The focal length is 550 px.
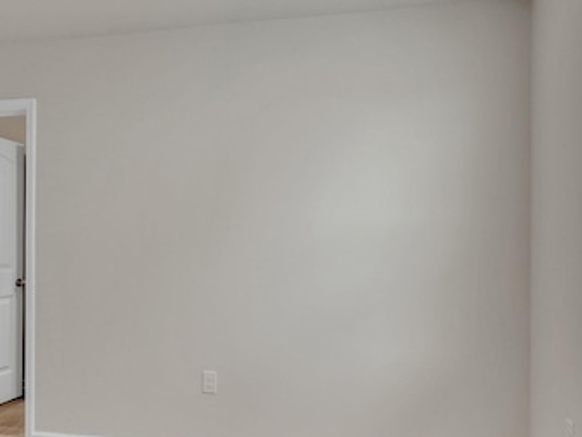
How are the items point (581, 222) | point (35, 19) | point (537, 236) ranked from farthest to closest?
point (35, 19), point (537, 236), point (581, 222)

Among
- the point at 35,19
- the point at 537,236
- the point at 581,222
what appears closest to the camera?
the point at 581,222

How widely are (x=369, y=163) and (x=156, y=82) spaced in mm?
1284

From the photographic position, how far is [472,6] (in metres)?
2.77

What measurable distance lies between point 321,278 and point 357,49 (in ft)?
3.93

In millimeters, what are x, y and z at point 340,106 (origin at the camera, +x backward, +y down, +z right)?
(-2880, -575, 255)

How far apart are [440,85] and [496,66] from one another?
0.89 feet

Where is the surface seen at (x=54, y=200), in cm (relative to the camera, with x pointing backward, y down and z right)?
(-319, -10, -138)

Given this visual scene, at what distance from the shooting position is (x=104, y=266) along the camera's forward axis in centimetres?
311

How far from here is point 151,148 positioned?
10.1 ft

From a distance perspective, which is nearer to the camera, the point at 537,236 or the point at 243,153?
the point at 537,236

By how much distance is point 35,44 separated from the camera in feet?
10.7

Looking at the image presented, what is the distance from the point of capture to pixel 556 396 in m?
2.22

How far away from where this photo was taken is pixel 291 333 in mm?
2873

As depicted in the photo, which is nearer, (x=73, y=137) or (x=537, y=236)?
(x=537, y=236)

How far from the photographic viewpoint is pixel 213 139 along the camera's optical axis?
119 inches

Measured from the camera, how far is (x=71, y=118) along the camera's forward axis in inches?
126

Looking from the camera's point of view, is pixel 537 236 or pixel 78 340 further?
pixel 78 340

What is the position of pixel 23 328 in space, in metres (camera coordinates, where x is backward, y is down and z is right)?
(-4.12, 0.85, -2.05)

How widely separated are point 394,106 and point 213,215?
1.11 metres

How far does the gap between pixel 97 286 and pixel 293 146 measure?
54.1 inches

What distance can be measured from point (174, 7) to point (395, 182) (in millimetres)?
1435

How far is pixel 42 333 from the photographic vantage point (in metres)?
3.16
